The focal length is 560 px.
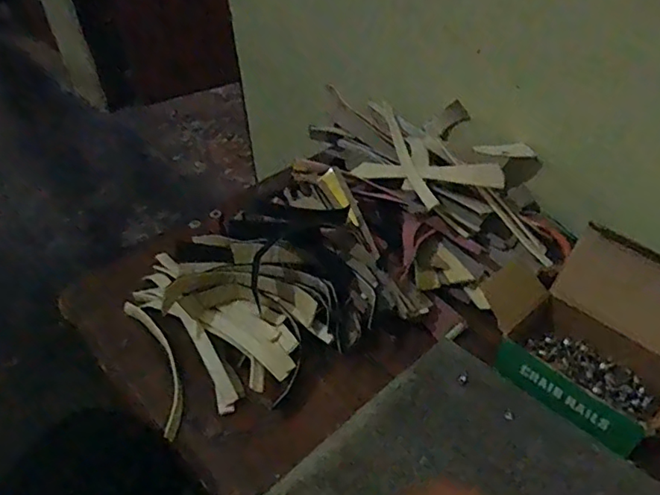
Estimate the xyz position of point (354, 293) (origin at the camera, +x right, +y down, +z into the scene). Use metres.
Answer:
(0.022, 0.041, 0.498)

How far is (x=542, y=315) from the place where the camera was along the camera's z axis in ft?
1.632

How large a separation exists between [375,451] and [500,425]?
3.97 inches

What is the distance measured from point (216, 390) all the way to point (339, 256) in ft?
0.549

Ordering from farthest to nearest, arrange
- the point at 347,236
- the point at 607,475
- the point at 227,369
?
the point at 347,236, the point at 227,369, the point at 607,475

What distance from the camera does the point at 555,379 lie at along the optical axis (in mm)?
442

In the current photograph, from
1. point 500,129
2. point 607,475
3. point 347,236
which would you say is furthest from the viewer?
point 500,129

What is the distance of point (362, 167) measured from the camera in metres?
0.637

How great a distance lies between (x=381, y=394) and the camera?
452 mm

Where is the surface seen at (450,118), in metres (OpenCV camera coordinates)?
(0.143, -0.155, 0.664)

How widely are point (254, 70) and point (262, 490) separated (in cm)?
82.3

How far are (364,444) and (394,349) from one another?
11.1 centimetres

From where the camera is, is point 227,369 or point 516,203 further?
point 516,203

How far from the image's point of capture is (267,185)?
2.200ft

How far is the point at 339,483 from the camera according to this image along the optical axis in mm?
397

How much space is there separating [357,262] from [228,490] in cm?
23.0

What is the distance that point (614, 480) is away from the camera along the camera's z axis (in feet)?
1.316

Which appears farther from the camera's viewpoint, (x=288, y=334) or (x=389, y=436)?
(x=288, y=334)

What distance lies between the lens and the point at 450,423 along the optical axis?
43.0 cm

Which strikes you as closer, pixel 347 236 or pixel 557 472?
pixel 557 472

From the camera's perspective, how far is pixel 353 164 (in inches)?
25.47

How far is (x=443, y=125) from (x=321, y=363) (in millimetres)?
342

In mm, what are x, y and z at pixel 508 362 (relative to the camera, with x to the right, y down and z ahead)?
(148, 95, 459)
